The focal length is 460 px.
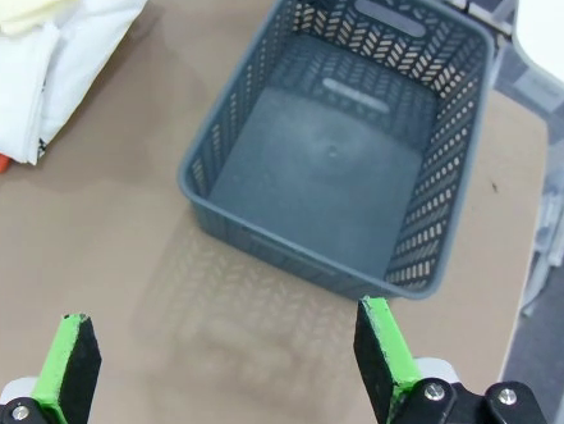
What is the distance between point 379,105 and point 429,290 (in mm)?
266

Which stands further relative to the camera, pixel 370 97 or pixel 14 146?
pixel 370 97

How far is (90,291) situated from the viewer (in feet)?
1.41

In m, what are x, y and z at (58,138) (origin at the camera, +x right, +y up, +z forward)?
(-0.247, 0.080, 0.471)

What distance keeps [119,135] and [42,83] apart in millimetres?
108

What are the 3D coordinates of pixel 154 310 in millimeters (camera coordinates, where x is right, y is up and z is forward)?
(-123, -97, 435)

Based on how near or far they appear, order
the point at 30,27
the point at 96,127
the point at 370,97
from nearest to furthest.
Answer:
the point at 30,27
the point at 96,127
the point at 370,97

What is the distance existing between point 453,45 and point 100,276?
1.477 feet

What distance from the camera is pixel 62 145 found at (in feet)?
1.54

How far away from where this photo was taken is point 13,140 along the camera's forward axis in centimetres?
40.3

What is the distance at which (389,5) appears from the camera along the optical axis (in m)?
0.47

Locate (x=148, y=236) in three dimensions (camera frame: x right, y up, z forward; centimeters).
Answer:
(-13.3, -2.5, 45.6)

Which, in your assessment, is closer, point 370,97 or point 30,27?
point 30,27

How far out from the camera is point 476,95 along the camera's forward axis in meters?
0.42

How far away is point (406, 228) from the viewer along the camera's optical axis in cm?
47.8

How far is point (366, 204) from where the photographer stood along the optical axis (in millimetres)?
497

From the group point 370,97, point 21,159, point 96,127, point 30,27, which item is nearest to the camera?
point 30,27

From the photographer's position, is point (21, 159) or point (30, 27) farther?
point (21, 159)

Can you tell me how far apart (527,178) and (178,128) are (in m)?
0.44

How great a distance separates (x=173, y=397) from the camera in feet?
1.36

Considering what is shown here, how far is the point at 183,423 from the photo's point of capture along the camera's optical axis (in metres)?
0.41

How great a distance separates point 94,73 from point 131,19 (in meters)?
0.07

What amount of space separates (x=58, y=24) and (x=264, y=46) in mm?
211
